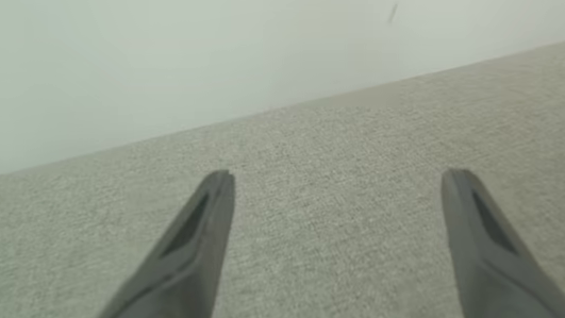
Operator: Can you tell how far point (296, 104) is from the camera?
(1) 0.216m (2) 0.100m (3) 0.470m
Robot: 3
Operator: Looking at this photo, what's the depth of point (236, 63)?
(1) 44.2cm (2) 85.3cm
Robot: 1
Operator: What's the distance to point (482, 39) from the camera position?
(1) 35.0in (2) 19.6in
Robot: 2
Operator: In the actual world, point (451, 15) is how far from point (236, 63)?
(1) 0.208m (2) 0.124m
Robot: 1
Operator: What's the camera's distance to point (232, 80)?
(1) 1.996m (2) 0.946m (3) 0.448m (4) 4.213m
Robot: 3
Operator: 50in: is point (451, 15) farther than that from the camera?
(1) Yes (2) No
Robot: 2
